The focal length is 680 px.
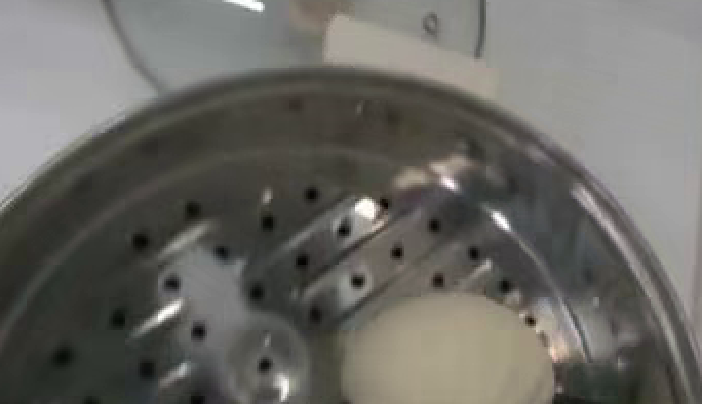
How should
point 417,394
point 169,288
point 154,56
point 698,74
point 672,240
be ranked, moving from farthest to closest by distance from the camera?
point 698,74, point 672,240, point 154,56, point 169,288, point 417,394

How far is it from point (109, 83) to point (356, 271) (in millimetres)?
243

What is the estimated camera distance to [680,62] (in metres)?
0.599

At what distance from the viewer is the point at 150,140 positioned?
0.812 ft

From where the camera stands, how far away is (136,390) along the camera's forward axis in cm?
27.8

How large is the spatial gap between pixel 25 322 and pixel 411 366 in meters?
0.152

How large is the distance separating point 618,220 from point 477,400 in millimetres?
111

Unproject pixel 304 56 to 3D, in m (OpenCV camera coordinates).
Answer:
(-0.031, -0.103, 0.501)

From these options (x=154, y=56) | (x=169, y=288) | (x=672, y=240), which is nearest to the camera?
(x=169, y=288)

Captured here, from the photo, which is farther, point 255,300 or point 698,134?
point 698,134

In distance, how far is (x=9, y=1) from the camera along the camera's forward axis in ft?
1.522

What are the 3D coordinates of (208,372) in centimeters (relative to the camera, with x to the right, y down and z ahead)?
(-5.9, 7.2, 28.6)

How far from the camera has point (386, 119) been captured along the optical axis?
11.49 inches

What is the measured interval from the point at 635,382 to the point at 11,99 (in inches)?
15.68

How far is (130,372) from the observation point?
279 millimetres

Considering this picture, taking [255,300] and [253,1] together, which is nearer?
[255,300]

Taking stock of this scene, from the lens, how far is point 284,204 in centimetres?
31.5

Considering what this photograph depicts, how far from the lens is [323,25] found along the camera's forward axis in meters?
0.472

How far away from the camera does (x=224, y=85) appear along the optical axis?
0.808 feet

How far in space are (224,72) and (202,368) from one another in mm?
254

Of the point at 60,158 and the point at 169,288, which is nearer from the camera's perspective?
the point at 60,158

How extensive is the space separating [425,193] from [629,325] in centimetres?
11.3

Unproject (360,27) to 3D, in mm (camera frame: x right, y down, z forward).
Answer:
(5, -72, 290)
